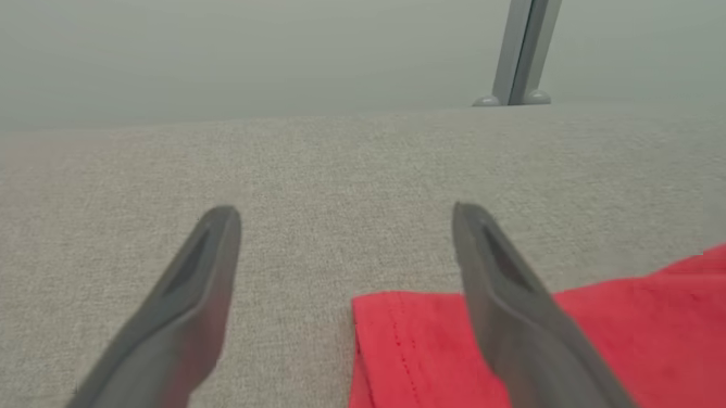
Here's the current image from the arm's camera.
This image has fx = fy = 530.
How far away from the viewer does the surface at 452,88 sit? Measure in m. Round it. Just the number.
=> 0.68
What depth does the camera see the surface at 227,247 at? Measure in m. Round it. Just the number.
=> 0.09
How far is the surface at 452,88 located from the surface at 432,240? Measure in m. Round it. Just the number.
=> 0.47
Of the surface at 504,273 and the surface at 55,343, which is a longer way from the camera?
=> surface at 55,343
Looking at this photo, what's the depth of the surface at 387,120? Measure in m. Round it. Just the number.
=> 0.36
